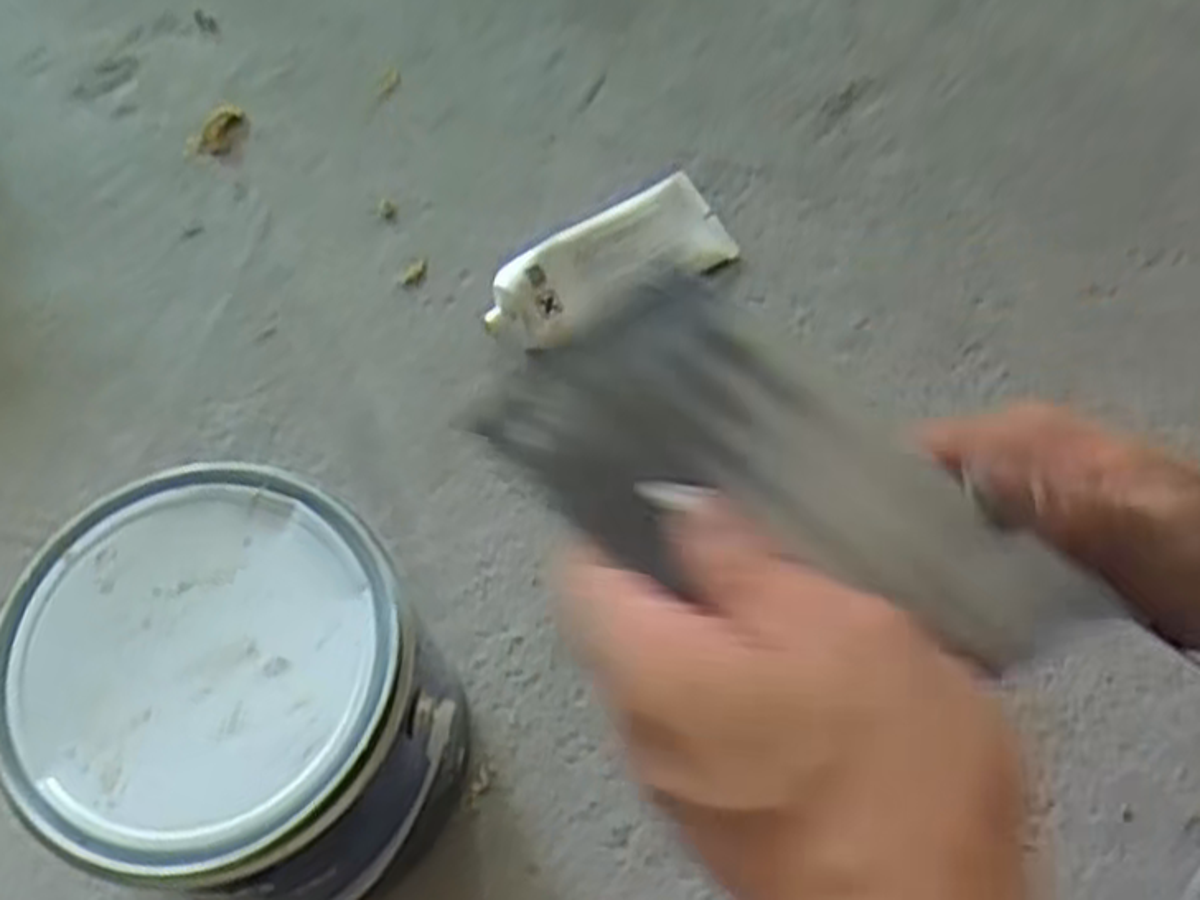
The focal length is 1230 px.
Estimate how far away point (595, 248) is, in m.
0.64
